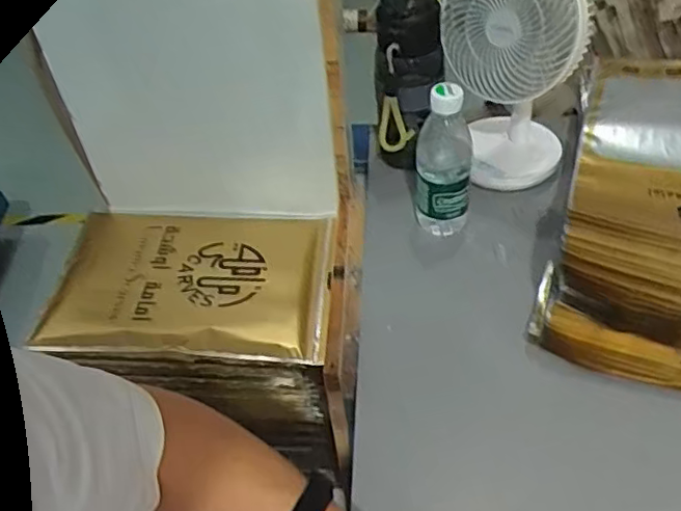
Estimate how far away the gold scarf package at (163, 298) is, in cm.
80.4
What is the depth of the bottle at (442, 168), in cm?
70.1
